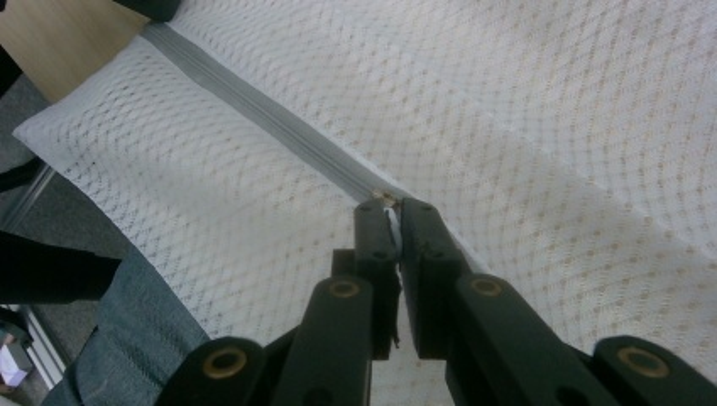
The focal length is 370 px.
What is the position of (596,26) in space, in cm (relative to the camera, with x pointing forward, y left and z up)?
(14.6, -9.6, 7.1)

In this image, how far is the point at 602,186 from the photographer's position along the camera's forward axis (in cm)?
13.9

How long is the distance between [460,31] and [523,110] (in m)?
0.046

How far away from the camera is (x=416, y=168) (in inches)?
6.31

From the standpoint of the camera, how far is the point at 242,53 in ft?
0.640

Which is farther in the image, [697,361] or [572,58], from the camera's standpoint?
[572,58]

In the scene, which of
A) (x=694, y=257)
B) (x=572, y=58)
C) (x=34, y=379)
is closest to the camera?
(x=694, y=257)

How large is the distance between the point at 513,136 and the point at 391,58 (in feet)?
0.214

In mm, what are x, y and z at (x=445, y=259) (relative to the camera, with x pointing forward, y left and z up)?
(74, -18, -11)

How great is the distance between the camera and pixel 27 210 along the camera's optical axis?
107.5 cm

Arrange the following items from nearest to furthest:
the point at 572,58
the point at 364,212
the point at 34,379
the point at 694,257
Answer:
the point at 364,212
the point at 694,257
the point at 572,58
the point at 34,379

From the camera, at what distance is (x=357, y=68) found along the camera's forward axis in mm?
175

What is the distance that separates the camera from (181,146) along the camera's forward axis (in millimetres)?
189

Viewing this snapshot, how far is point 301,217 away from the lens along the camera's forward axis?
0.171 m

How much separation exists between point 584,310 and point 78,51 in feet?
1.016

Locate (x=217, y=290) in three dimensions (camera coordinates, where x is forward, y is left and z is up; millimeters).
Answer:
(173, 66, -41)

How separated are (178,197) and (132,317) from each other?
4.25 inches

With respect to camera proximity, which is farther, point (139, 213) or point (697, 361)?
point (139, 213)

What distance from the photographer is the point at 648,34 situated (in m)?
0.141

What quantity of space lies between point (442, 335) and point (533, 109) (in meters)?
0.113

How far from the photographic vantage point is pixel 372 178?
165 millimetres

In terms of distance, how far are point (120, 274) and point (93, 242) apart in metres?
0.920

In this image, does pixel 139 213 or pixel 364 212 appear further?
pixel 139 213
